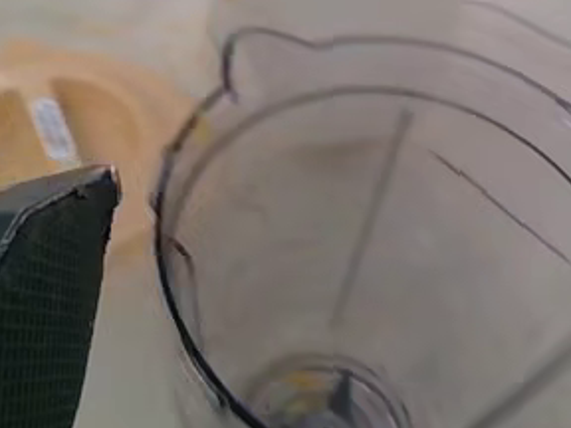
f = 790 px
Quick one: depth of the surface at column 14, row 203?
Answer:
79 millimeters
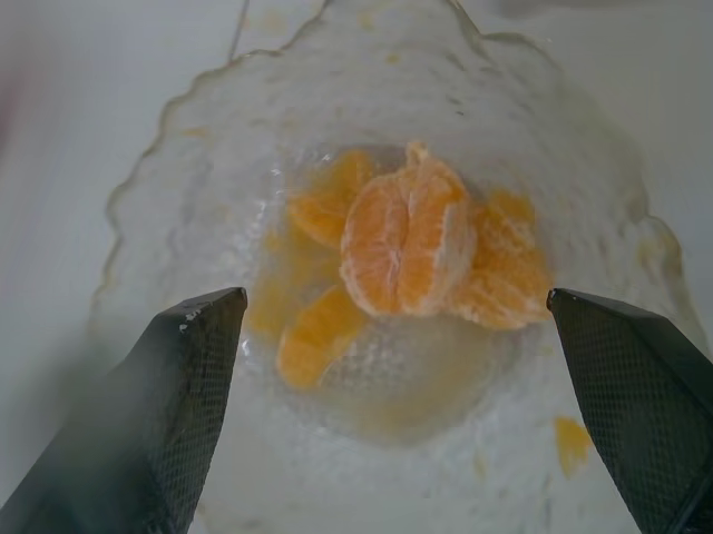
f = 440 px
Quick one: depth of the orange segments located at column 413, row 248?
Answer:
147 millimeters
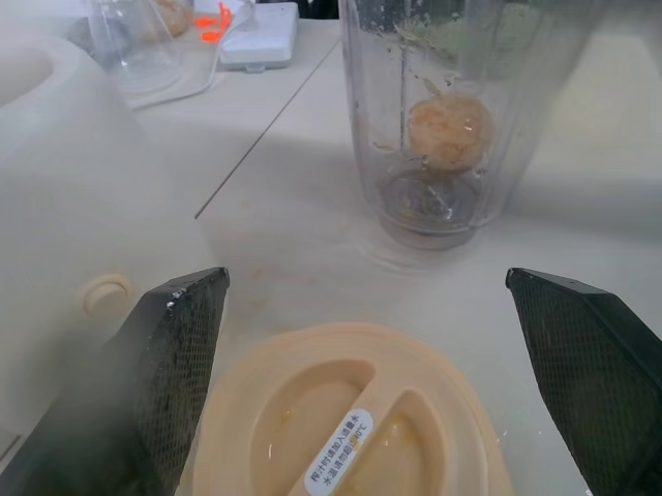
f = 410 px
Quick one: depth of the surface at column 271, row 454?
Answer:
167 millimeters
